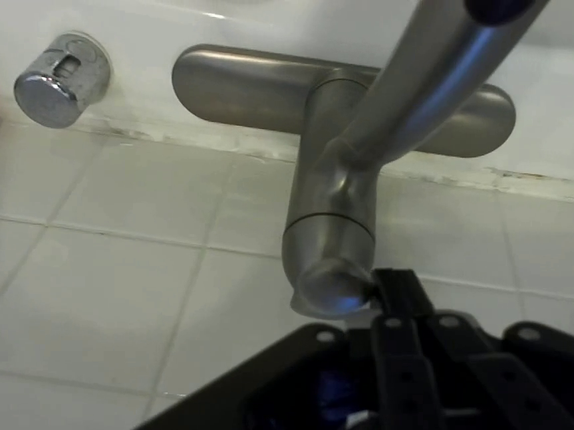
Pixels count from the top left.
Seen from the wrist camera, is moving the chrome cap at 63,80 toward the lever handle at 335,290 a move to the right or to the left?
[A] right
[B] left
[A]
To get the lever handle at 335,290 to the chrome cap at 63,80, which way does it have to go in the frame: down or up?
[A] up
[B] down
[A]
